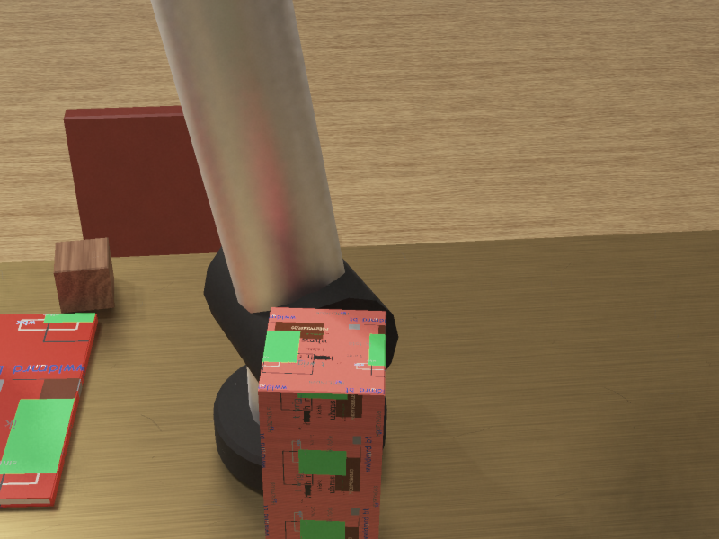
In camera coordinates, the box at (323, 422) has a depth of 591 mm.
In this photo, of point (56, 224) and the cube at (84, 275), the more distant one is point (56, 224).
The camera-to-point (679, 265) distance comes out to 1019 mm.
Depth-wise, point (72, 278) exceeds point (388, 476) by 126 mm.
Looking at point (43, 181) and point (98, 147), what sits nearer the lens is point (98, 147).
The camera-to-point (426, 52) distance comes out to 3432 mm.
